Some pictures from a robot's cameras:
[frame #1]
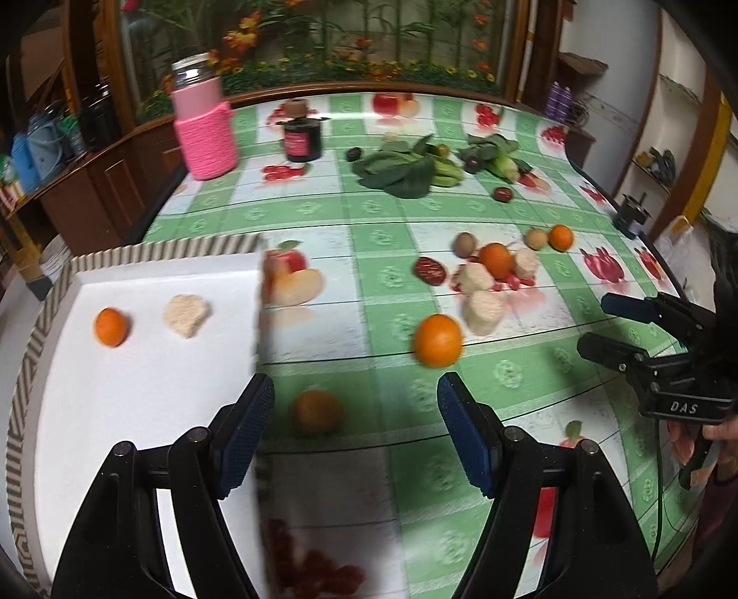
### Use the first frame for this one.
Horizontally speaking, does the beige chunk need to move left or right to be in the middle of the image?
left

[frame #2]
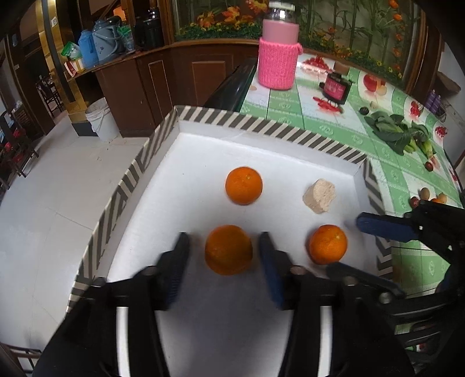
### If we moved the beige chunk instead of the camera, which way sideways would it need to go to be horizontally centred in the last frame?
left

